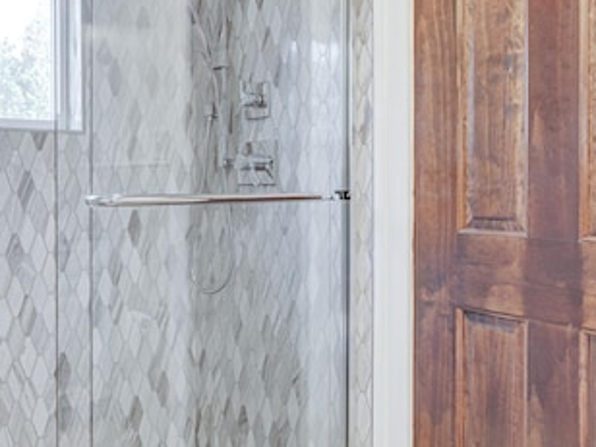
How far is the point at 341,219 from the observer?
5.90ft

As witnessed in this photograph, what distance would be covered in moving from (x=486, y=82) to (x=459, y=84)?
67 millimetres

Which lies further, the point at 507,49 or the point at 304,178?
the point at 304,178

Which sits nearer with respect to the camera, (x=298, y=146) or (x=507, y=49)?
(x=507, y=49)

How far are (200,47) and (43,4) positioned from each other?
110 centimetres

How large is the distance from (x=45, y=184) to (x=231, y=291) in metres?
0.94

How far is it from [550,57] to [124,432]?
1333mm

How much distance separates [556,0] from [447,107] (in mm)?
318

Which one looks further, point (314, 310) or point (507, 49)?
point (314, 310)

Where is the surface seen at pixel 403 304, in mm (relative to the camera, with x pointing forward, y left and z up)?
(1697, -259, -207)

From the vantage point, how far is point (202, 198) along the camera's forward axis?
1.63 metres

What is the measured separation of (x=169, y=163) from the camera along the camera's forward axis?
1552 mm

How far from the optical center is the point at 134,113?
1.48 m

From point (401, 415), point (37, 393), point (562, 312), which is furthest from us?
point (37, 393)

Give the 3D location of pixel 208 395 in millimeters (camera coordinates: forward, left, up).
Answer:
(1826, 275, -509)

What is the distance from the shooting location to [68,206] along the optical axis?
153 centimetres

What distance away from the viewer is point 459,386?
1612mm

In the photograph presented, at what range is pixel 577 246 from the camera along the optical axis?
1380 millimetres

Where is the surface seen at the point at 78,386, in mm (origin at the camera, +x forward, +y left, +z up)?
(1495, 558, -414)

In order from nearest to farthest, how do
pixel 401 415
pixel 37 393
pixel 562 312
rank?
pixel 562 312 < pixel 401 415 < pixel 37 393

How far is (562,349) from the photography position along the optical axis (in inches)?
55.8

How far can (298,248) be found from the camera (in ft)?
6.05

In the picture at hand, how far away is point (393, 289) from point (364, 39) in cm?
67
